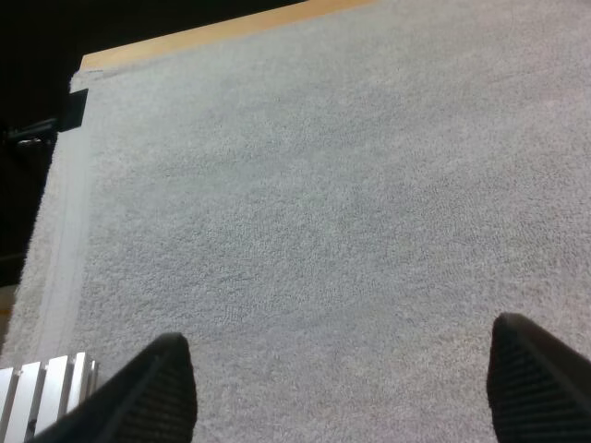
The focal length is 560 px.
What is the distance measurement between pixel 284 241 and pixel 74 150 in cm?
21.9

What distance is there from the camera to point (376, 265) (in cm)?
31.8

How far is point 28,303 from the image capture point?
1.188 feet

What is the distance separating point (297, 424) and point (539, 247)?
16.2 centimetres

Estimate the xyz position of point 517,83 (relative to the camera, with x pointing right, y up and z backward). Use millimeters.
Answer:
(147, 104, -397)

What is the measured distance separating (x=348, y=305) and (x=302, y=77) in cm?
22.1

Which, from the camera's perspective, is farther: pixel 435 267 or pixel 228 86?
pixel 228 86

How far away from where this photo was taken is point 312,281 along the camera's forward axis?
31.9 centimetres

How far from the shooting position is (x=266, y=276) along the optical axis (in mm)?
330

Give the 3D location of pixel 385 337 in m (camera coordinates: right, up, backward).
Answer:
(0.040, -0.054, -0.288)

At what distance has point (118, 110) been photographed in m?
0.481

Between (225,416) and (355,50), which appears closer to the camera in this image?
(225,416)

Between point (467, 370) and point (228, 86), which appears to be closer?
point (467, 370)

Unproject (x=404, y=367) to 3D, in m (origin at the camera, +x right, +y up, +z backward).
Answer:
(0.047, -0.066, -0.274)

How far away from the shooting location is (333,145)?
39.2 cm

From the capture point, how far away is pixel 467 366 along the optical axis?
271 mm

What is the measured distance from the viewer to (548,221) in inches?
12.68

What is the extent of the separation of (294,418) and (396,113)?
0.745 feet

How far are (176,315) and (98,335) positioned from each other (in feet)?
0.156

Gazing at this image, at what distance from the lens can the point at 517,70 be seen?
15.95 inches

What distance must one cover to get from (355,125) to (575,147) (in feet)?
0.468
